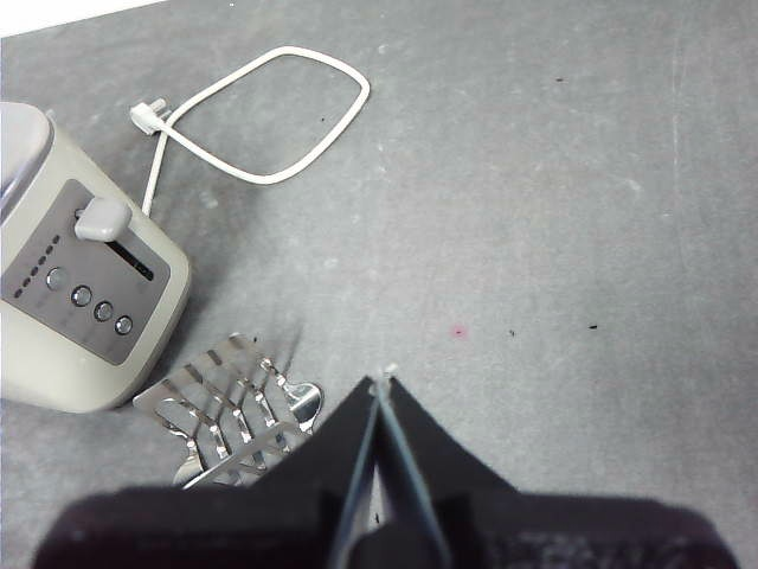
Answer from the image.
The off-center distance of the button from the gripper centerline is 0.190 m to the left.
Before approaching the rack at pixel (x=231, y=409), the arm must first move 0.112 m to the left and 0.151 m down.
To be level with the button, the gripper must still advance 0.194 m.
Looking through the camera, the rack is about 0.384 m away.
